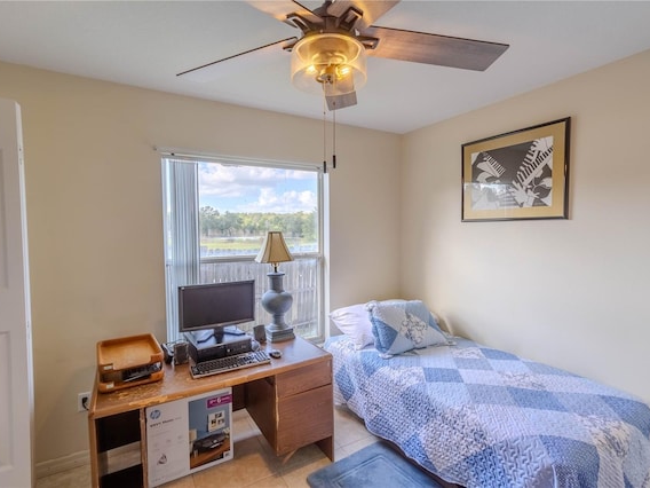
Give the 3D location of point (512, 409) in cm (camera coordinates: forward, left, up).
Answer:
(178, -98, -86)

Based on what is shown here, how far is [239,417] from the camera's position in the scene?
2.60 metres

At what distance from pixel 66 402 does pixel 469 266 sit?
2975 millimetres

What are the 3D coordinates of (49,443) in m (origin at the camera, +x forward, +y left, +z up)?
(2.06, 1.62, -1.18)

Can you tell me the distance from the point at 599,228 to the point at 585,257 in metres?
0.19

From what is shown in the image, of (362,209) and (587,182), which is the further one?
(362,209)

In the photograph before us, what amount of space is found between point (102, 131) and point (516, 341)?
3.18 meters

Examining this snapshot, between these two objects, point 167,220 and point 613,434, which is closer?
point 613,434

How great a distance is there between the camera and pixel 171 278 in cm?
244

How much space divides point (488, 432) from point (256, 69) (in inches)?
90.3

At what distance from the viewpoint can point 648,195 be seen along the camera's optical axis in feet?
6.17

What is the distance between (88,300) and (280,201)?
1500 mm

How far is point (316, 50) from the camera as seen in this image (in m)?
1.21

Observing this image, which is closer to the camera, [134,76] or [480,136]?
[134,76]

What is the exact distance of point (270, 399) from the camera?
2.03 metres

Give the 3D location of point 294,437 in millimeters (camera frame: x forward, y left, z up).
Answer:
(2001, 175, -1121)

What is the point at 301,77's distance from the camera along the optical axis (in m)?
1.35

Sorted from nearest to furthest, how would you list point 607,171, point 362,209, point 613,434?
point 613,434 → point 607,171 → point 362,209

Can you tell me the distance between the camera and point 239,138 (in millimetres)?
2605

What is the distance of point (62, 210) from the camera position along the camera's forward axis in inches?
81.4

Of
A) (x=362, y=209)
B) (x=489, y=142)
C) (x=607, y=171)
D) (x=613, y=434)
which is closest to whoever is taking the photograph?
(x=613, y=434)

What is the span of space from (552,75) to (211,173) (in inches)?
93.5

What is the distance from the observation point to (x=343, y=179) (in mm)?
3107
